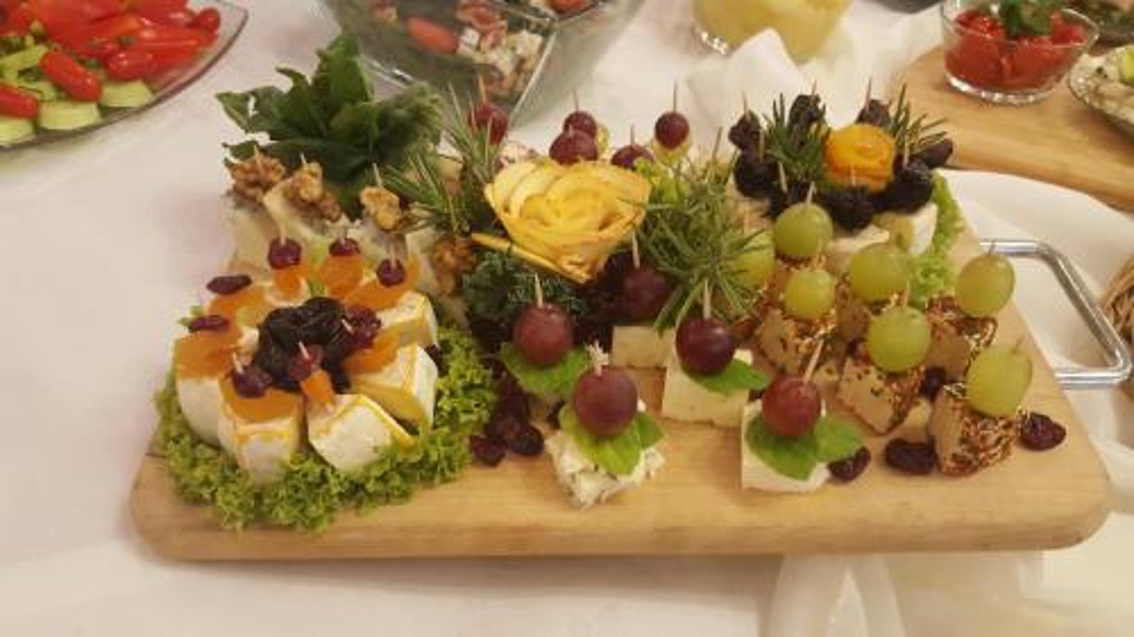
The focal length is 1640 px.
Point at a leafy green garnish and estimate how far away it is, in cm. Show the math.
Location: (314, 474)
Opposite edges: (182, 493), (486, 420)
Apparent size = √((486 − 182)² + (493 − 420)²) = 313 px
Actual size ≈ 12.5 cm
Depth = focal length × actual size / apparent size = 1640 × 12.5 / 313 = 65.5 cm
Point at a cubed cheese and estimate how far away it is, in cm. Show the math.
Location: (593, 474)
Opposite edges: (554, 465), (656, 472)
Apparent size = √((656 − 554)² + (472 − 465)²) = 102 px
Actual size ≈ 4.1 cm
Depth = focal length × actual size / apparent size = 1640 × 4.1 / 102 = 65.9 cm
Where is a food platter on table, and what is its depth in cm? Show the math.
Location: (602, 345)
Opposite edges: (187, 325), (1044, 366)
Apparent size = √((1044 − 187)² + (366 − 325)²) = 858 px
Actual size ≈ 36.2 cm
Depth = focal length × actual size / apparent size = 1640 × 36.2 / 858 = 69.2 cm
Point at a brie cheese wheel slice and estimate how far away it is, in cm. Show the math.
Location: (352, 431)
Opposite edges: (307, 429), (411, 438)
Apparent size = √((411 − 307)² + (438 − 429)²) = 104 px
Actual size ≈ 4.1 cm
Depth = focal length × actual size / apparent size = 1640 × 4.1 / 104 = 64.7 cm
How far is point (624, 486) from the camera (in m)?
0.665
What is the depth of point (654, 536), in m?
0.656
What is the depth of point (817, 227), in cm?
72.5
